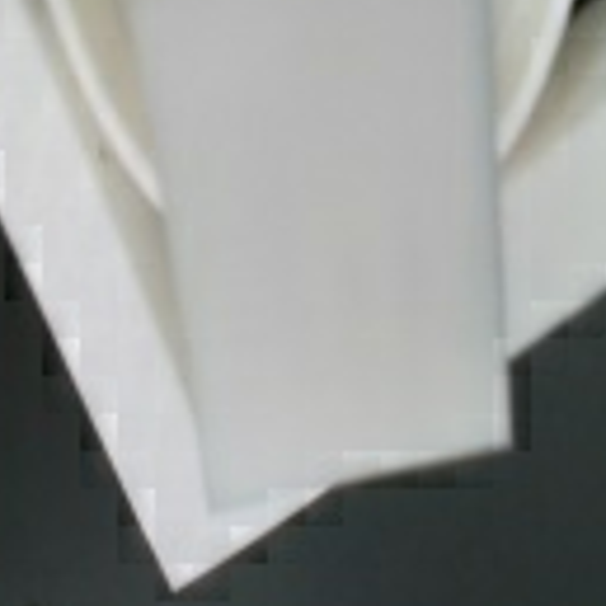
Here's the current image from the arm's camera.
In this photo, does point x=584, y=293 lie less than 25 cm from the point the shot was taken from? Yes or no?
Yes
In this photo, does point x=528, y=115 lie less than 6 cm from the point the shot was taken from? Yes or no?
No
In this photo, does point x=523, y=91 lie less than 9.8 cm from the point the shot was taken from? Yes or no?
No
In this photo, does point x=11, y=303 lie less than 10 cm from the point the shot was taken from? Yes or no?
No
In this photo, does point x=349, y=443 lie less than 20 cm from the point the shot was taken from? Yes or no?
Yes
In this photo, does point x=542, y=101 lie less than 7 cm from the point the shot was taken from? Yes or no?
No
